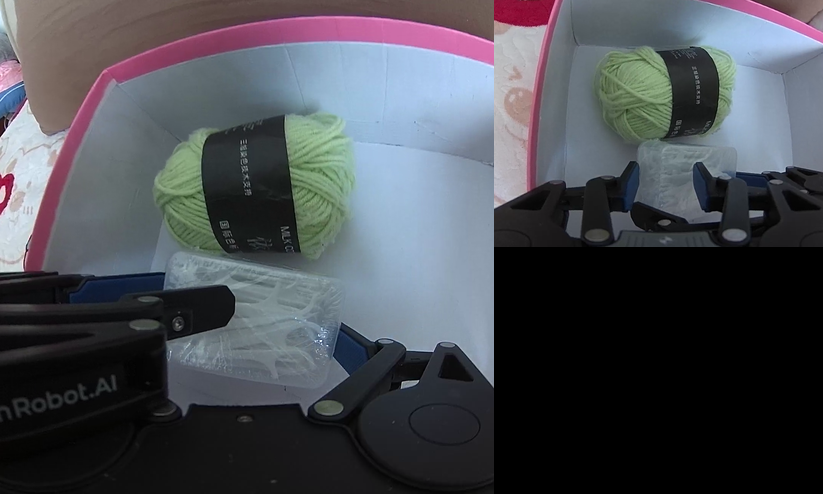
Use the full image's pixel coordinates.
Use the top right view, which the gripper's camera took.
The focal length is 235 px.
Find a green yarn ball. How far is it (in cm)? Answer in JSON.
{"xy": [631, 94], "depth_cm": 15.7}
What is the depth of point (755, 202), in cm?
9.2
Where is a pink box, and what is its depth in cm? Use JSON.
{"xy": [543, 60], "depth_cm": 10.8}
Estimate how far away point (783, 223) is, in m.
0.060
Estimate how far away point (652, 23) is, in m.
0.196
